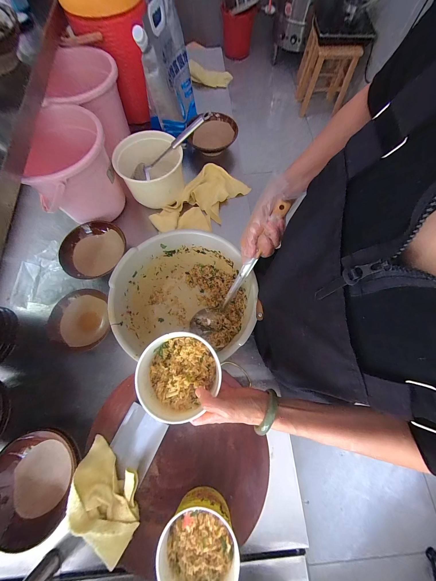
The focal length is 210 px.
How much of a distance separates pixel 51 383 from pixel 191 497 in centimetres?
44.0

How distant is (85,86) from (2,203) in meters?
0.461

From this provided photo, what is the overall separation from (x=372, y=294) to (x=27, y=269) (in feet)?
2.778

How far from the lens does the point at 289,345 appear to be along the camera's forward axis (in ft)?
0.914

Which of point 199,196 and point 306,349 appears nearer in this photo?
point 306,349

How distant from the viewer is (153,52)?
55.2 cm

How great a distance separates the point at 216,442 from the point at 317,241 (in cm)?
47.6

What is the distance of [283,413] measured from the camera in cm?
31.7

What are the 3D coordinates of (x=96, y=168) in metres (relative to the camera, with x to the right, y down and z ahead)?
(-0.314, -0.314, 0.548)

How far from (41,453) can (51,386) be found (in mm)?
144

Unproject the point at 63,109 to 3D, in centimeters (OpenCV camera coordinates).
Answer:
(-38.2, -44.7, 52.4)

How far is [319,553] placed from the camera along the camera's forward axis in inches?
43.47

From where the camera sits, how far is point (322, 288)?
0.676 feet

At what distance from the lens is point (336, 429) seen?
304 mm

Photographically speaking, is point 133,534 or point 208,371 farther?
point 133,534

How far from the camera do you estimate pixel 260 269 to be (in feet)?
1.515

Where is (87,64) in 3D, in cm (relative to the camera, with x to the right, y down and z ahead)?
(-38.4, -66.4, 62.4)

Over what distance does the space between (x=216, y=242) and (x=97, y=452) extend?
1.744ft

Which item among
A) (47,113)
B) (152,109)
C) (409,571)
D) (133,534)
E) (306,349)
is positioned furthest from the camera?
(409,571)

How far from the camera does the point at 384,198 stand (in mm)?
161

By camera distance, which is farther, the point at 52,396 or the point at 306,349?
the point at 52,396

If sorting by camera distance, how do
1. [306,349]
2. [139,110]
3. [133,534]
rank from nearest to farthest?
[306,349] → [133,534] → [139,110]

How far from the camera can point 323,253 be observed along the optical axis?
0.210 metres
